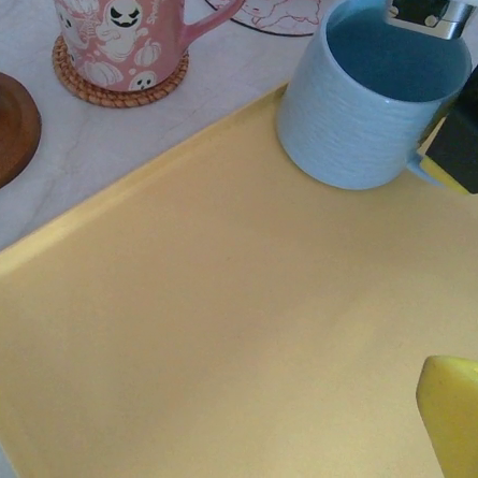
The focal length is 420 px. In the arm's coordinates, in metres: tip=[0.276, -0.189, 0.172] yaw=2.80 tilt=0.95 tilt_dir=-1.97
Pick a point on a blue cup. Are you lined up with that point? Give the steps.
Blue cup: pixel (360, 113)
Going straight down, the gripper lands at: (181, 421)
Gap right in the image ≈ 0.091 m
Gap up in the image ≈ 0.146 m
Image right, in the arm's axes = (cos(yaw), sin(yaw)) = (cos(2.80), sin(2.80)) = (-0.942, 0.335)
Image up, in the arm's axes = (-sin(yaw), cos(yaw)) = (-0.335, -0.942)
Move = gap right × image right + gap up × image up = 0.091 × (-0.942, 0.335) + 0.146 × (-0.335, -0.942) = (-0.135, -0.107) m
Target = tip + move = (0.276, -0.189) + (-0.135, -0.107) = (0.141, -0.296) m
Distance to move = √((-0.135)² + (-0.107)²) = 0.172 m
Lined up (within 0.02 m)? 0.172 ≥ 0.02, so no
